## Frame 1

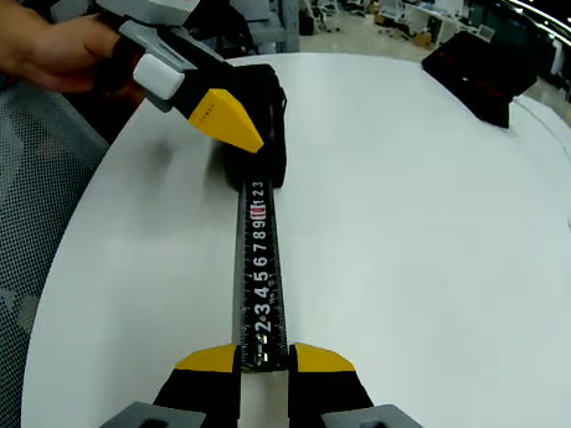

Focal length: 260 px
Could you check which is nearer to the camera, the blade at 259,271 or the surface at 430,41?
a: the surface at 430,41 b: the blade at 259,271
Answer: b
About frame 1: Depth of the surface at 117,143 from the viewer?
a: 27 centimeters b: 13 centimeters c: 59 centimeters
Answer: a
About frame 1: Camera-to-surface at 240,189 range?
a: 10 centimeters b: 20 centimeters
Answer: b
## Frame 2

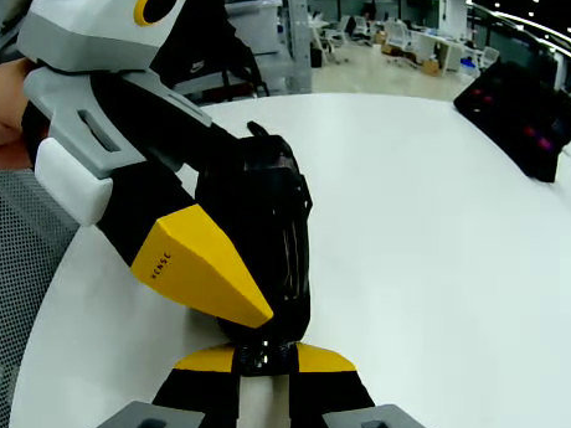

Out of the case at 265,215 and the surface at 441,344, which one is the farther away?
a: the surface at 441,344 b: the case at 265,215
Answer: a
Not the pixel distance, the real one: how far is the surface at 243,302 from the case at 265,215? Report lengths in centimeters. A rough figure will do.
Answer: 3 centimeters
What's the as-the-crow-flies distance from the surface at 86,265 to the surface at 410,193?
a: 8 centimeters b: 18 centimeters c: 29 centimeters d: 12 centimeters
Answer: c
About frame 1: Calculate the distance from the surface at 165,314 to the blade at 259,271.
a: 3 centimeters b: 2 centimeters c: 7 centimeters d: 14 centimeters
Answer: c
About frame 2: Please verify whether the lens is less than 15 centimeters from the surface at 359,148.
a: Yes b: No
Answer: b
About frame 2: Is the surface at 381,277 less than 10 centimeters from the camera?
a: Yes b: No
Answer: b
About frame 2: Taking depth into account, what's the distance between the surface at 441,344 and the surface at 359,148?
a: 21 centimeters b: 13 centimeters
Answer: a
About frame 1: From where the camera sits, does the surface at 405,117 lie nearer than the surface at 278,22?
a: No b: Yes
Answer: b
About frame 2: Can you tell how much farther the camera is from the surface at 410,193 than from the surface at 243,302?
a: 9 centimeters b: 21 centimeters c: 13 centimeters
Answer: c
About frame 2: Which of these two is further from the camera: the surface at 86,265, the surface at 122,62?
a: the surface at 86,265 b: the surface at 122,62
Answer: a
